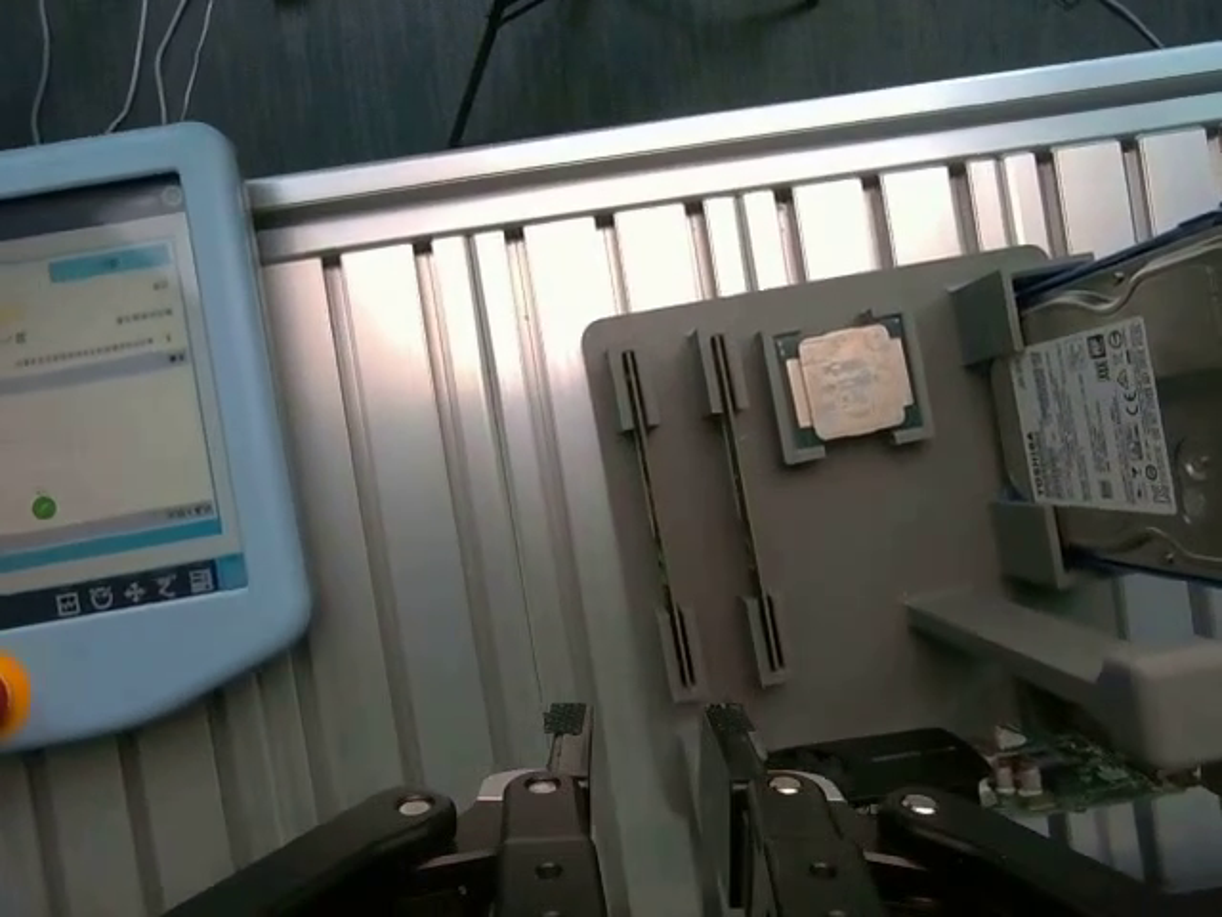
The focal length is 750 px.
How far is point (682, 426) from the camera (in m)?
0.32
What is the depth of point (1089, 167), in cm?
33.3
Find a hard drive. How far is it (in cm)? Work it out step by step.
Position in the image: (1110, 419)
Opposite edges: (1106, 260), (1106, 562)
Apparent size = 562 - 260 = 302 px
Real size ≈ 10.7 cm
Distance from the camera = focal length · real size / apparent size = 750 · 10.7 / 302 = 26.6 cm
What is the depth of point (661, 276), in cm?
32.6
